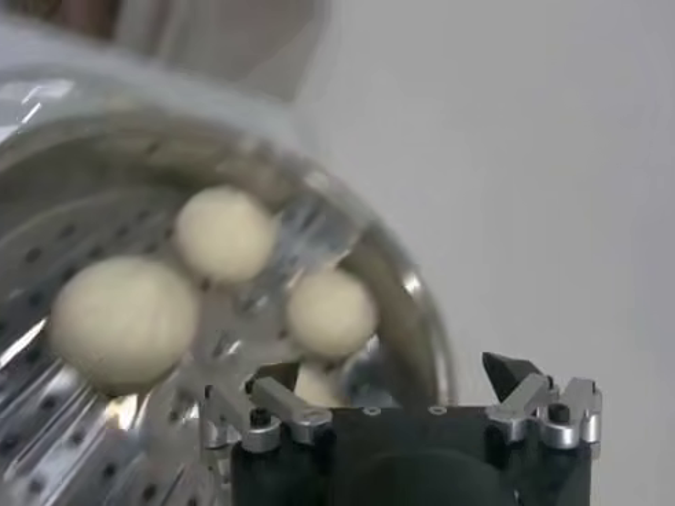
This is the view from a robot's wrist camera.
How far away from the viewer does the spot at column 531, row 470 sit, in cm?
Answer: About 13.3 centimeters.
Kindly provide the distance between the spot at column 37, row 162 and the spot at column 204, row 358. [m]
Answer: About 0.149 meters.
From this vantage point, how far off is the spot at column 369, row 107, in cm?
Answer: About 74.3 centimeters.
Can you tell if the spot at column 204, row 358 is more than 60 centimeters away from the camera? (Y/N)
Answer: N.
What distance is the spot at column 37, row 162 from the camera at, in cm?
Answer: About 26.9 centimeters.
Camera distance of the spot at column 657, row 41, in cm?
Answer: About 42.7 centimeters.
